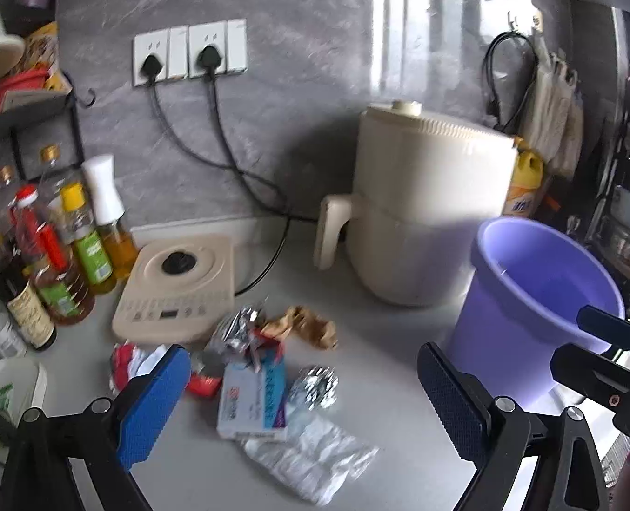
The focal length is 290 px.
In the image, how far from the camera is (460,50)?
0.393 metres

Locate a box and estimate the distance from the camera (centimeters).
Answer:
[251,401], 23.8 centimeters

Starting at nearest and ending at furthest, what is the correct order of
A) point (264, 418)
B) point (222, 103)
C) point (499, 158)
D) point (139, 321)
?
point (264, 418)
point (499, 158)
point (139, 321)
point (222, 103)

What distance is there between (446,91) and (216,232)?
1.685 feet

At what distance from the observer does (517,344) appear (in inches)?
7.44

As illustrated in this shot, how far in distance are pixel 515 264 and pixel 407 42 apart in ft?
1.313

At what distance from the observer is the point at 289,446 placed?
0.717ft

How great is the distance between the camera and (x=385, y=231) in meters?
0.349

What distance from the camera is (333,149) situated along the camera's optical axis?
47.0 centimetres

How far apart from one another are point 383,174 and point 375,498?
34.6cm

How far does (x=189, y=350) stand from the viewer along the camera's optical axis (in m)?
0.308

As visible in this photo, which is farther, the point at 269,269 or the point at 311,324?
the point at 269,269

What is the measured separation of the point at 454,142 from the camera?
260mm

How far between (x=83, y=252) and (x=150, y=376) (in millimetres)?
388

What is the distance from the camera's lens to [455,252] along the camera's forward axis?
33.7 centimetres

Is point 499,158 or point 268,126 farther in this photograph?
point 268,126

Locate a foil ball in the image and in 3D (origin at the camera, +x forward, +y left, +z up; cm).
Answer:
(314, 387), at (25.3, -0.1, -12.6)

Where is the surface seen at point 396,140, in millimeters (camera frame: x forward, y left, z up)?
(290, -90, 128)

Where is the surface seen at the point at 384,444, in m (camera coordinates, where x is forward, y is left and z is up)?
(0.230, -0.070, -0.184)
